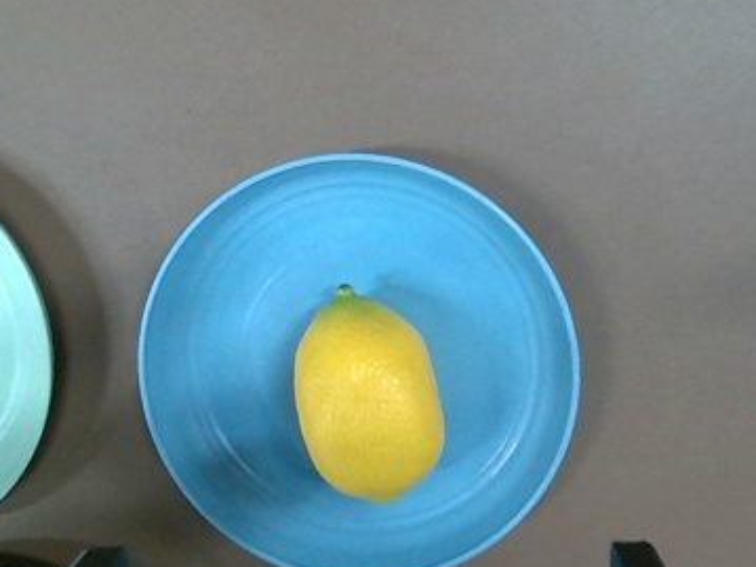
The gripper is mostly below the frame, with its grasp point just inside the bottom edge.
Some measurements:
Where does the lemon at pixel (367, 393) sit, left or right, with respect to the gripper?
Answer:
Left.
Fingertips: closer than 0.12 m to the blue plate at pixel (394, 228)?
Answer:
No.
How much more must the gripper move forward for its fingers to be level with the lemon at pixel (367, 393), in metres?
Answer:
About 0.157 m.
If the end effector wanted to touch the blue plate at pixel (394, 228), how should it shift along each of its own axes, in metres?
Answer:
0.001 m left, 0.049 m up and 0.209 m forward.
